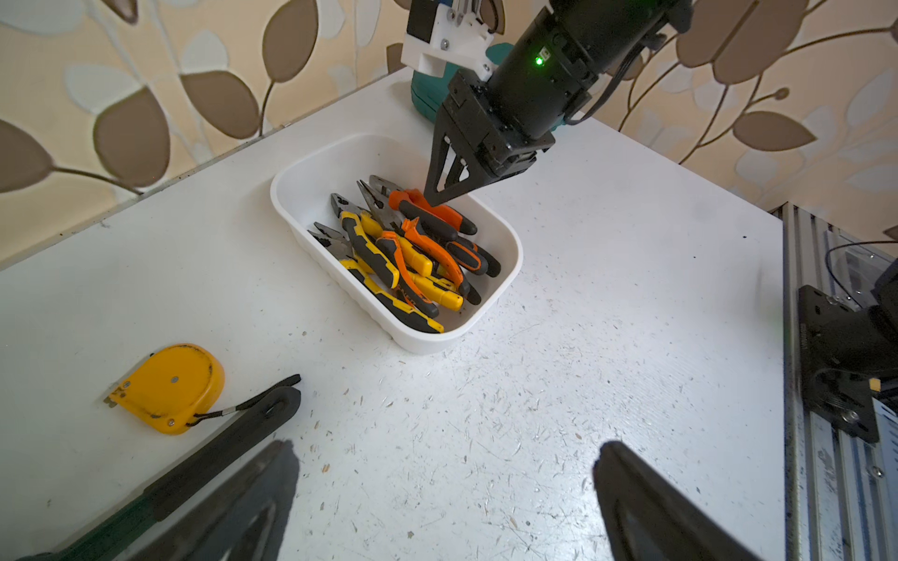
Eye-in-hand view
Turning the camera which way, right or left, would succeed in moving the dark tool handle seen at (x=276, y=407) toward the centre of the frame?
left

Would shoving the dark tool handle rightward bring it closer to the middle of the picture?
yes

